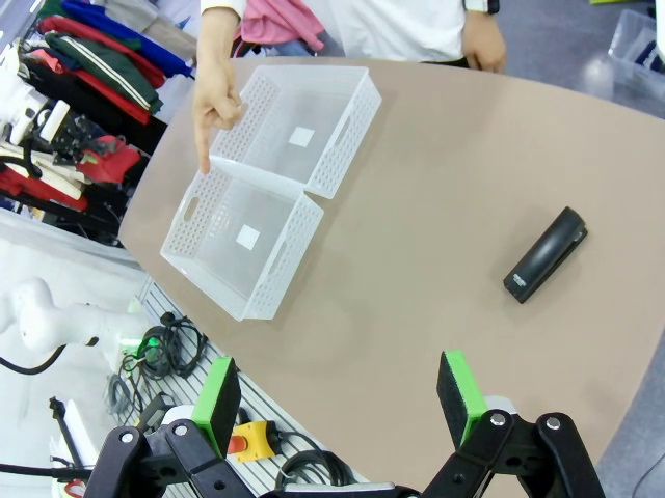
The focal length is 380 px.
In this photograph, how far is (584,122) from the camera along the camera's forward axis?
39.9 centimetres

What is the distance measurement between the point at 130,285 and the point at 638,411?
2.538 m

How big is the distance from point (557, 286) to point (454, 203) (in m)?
0.173

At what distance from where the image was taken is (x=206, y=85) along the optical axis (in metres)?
0.446

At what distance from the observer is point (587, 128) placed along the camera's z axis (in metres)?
0.396

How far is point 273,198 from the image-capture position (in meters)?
0.660

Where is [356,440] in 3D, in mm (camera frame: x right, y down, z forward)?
(31, 244, 460)

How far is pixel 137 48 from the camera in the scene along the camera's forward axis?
1.524m

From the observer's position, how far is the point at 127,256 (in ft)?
7.733

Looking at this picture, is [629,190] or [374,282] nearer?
[629,190]

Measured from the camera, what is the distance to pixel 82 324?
82.3 cm

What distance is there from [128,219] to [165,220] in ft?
0.750

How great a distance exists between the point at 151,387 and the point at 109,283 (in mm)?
1276

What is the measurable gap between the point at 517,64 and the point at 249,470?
1824 millimetres

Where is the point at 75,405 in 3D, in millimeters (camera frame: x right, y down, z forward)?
(-907, 524, 1034)

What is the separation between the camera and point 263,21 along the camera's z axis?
184.7cm

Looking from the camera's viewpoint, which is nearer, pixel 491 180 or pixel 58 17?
pixel 491 180

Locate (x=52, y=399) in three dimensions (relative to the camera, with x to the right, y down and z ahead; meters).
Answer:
(-1.084, 0.555, 1.092)

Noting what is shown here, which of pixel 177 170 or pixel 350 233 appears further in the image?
pixel 177 170

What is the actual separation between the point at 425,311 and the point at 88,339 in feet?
2.871

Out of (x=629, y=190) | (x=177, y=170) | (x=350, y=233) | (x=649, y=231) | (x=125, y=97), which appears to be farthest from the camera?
(x=125, y=97)

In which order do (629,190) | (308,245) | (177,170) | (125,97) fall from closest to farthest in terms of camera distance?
(629,190) → (308,245) → (177,170) → (125,97)

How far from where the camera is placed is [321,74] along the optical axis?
23.55 inches
